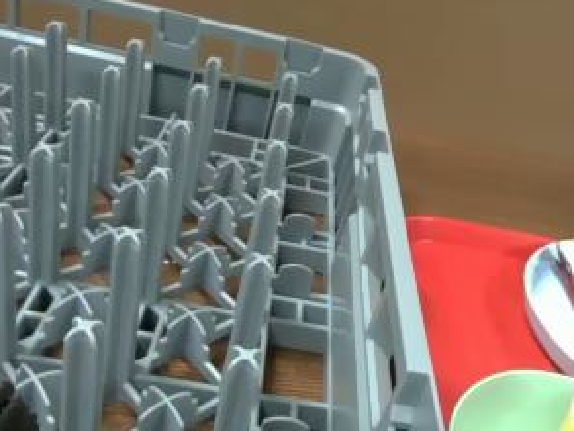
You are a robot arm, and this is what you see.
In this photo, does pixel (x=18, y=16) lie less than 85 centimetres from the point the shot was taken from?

yes

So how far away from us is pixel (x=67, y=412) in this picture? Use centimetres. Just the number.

22.1

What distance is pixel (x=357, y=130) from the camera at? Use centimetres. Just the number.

43.4

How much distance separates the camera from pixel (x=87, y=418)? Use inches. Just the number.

8.8

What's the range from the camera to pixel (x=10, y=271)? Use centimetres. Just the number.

26.7

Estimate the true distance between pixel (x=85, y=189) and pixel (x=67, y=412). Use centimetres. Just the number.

16.4

